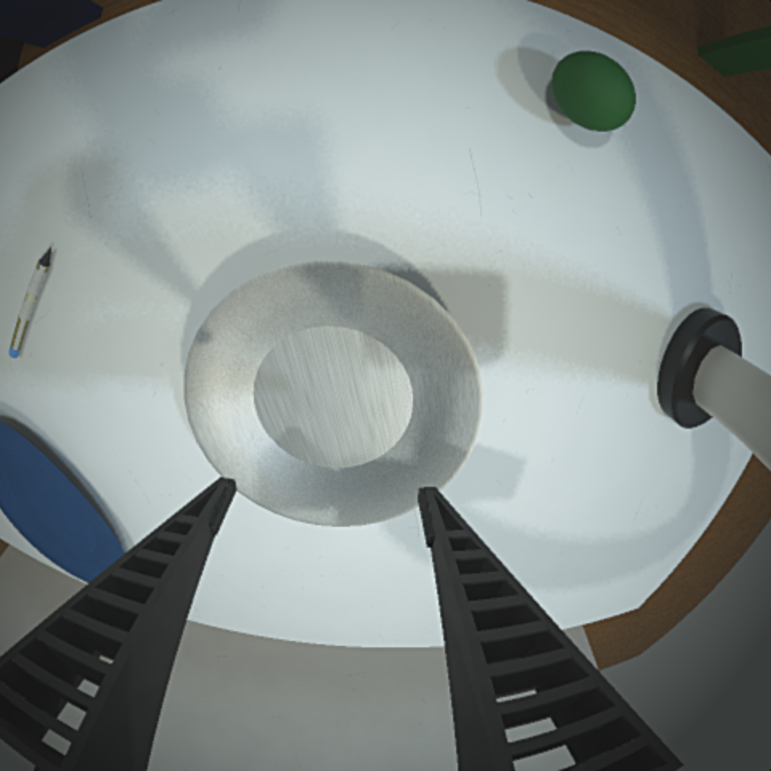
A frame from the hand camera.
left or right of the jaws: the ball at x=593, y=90 Should be right.
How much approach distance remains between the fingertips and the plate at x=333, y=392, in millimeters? Approximately 76 millimeters.
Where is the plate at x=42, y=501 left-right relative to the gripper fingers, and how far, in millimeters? Roughly 338 millimeters left for the plate at x=42, y=501.
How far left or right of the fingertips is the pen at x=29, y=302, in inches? 8.5 inches left to line up with the pen at x=29, y=302.
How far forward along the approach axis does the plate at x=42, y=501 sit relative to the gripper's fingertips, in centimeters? Looks like 9.1 centimeters.
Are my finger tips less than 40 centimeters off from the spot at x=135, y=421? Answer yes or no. yes
